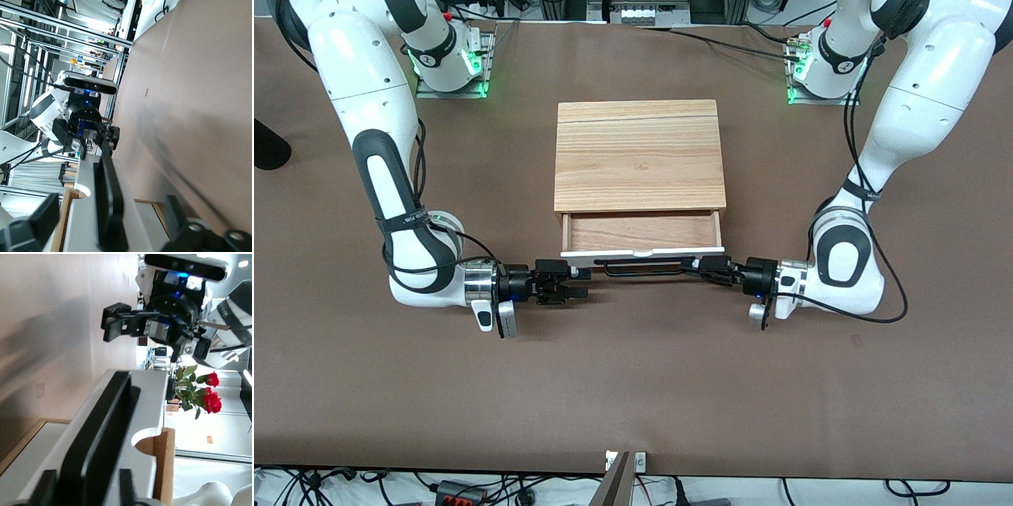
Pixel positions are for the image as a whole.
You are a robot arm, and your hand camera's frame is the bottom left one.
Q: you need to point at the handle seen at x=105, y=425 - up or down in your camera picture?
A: Up.
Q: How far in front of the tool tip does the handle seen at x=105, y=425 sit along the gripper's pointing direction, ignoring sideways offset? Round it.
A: 4 cm.
